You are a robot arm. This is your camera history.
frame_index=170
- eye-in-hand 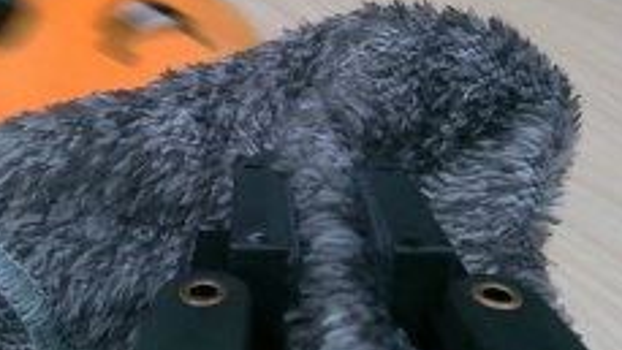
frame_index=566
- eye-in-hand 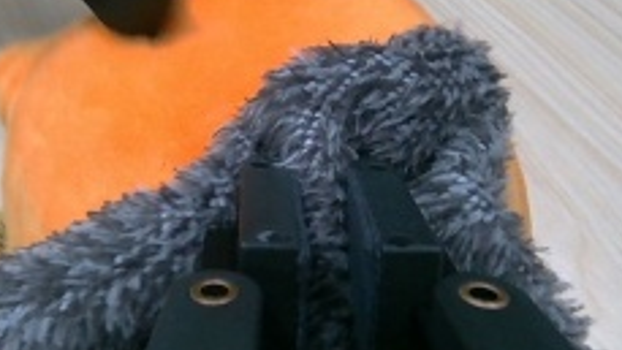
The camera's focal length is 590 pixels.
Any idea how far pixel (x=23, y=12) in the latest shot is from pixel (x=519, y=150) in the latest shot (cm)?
Just about 23.7 centimetres.
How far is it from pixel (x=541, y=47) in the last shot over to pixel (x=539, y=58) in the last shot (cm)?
Around 0.8 centimetres.
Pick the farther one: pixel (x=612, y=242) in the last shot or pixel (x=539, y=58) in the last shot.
pixel (x=539, y=58) in the last shot
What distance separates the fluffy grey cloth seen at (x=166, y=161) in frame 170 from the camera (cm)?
Close to 11.3 centimetres.
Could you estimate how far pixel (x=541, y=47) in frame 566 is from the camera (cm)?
28.8 centimetres from the camera.
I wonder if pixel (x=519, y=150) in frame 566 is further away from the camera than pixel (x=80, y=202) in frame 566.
yes
